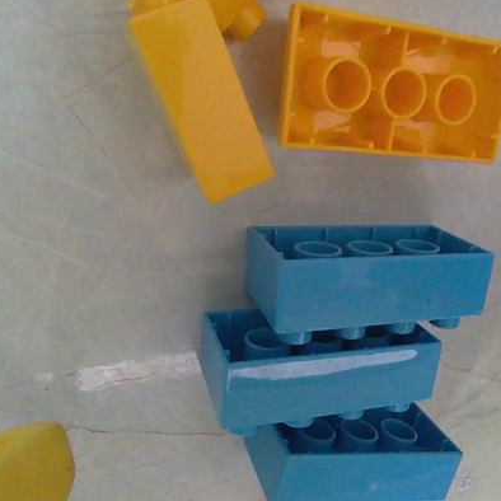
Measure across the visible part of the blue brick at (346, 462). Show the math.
True size ≈ 6.6 cm
Edges: (257, 473), (457, 449)
Apparent size = √((457 − 257)² + (473 − 449)²) = 201 px
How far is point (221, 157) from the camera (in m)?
0.10
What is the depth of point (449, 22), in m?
0.15
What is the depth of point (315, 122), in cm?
12.4
